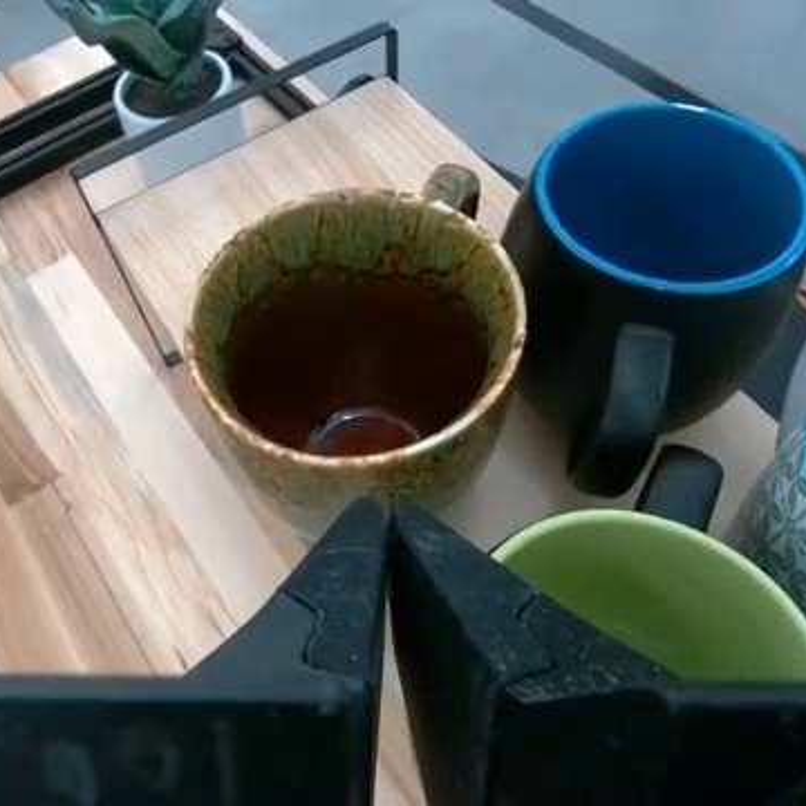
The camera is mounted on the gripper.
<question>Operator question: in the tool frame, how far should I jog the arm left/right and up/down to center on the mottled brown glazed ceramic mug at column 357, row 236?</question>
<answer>right 0.2 cm / up 2.5 cm</answer>
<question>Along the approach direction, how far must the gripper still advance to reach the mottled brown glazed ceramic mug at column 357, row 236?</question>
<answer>15.2 cm</answer>
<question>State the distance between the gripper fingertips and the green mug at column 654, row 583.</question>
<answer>12.2 cm</answer>
